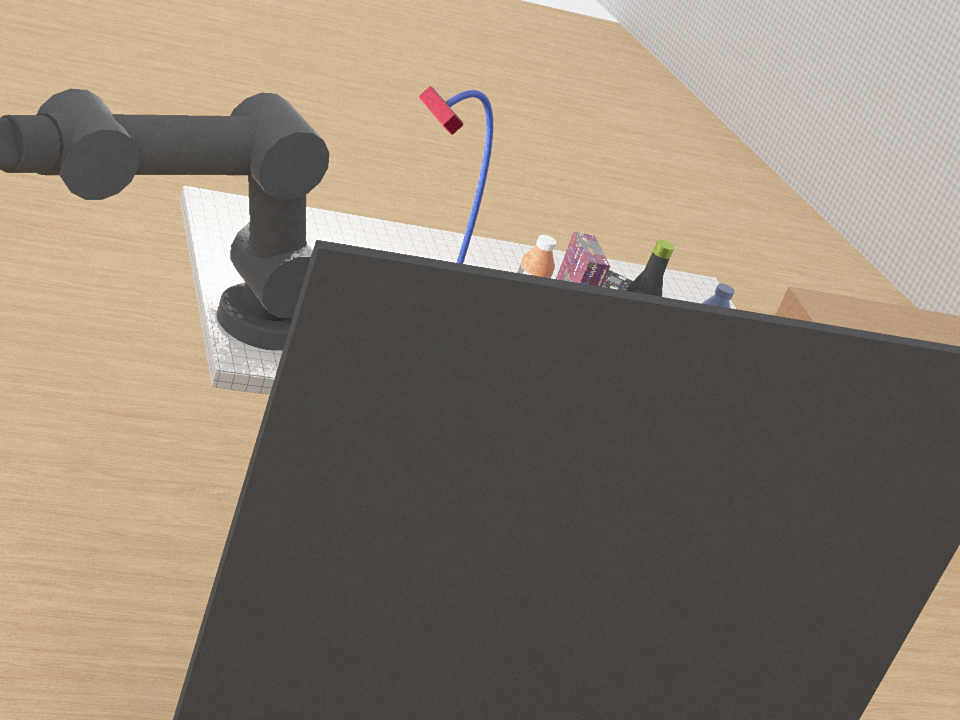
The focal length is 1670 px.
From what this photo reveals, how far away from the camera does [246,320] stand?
7.933ft

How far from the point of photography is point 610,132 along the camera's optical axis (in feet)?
20.462

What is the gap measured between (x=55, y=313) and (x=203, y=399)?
0.442m

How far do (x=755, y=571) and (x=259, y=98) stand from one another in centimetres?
94.8

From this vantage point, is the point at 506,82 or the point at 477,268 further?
the point at 506,82

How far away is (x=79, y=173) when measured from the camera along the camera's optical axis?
2.173m

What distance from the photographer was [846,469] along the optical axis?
225.6 cm

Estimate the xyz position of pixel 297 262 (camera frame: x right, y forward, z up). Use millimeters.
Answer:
(-259, 2375, 138)

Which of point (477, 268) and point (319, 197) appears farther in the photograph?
point (319, 197)

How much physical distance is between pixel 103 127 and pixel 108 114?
0.169 feet

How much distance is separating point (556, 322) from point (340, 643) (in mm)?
547

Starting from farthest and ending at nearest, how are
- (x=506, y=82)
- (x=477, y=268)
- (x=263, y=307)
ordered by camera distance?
(x=506, y=82), (x=263, y=307), (x=477, y=268)

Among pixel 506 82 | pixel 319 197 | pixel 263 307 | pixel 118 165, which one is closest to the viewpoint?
pixel 118 165

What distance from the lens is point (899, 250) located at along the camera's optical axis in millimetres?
5819

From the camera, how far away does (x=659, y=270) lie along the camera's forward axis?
8.604 feet

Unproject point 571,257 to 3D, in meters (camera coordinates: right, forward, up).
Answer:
(0.145, 2.656, 0.163)

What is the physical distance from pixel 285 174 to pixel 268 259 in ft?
0.514

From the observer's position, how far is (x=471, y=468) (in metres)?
2.106

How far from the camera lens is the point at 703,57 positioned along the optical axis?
6865 millimetres

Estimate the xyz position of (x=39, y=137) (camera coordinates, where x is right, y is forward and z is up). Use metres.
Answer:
(-0.557, 2.115, 0.281)

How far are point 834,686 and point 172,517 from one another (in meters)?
1.559

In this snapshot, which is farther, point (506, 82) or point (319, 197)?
point (506, 82)

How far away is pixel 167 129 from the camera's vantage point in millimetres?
2221
